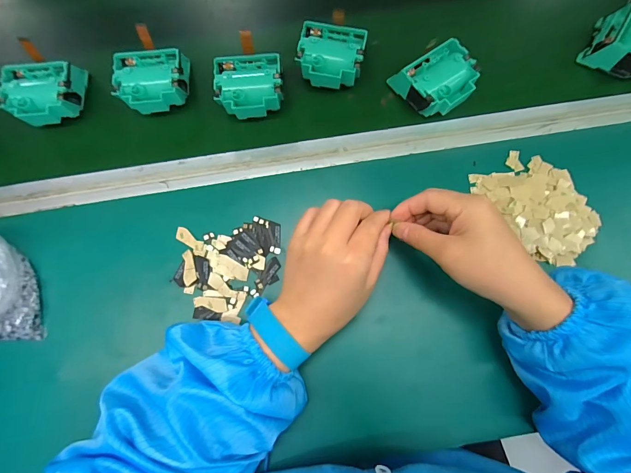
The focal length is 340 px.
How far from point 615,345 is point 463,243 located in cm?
12.6

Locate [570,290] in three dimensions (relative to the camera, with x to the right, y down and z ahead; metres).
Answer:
(0.214, 0.045, 0.284)

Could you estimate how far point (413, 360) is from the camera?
346 mm

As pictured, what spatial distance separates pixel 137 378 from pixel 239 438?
102mm

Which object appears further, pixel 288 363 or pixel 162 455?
pixel 288 363

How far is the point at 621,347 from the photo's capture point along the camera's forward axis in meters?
0.246

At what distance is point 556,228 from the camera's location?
1.175 feet

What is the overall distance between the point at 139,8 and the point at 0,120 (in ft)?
1.130

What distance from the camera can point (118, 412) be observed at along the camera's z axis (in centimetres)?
26.5

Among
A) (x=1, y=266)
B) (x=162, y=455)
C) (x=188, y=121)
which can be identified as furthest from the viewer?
(x=188, y=121)

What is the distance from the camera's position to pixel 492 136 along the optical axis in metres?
0.389

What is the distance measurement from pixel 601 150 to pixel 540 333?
526mm

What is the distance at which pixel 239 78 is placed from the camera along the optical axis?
37.5cm

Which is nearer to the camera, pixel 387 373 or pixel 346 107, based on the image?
pixel 387 373

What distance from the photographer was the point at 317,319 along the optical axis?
0.287 m

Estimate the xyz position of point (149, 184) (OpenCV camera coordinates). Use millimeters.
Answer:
(-189, -60, 387)

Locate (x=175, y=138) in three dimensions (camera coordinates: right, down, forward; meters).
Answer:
(-0.174, -0.122, 0.422)

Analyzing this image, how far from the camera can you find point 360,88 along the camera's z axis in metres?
0.413

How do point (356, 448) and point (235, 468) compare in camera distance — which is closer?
point (235, 468)

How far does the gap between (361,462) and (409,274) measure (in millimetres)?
189

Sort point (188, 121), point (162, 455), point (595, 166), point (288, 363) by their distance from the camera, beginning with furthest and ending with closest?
point (595, 166), point (188, 121), point (288, 363), point (162, 455)

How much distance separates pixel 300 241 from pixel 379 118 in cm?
20.1

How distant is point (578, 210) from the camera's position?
1.176 ft
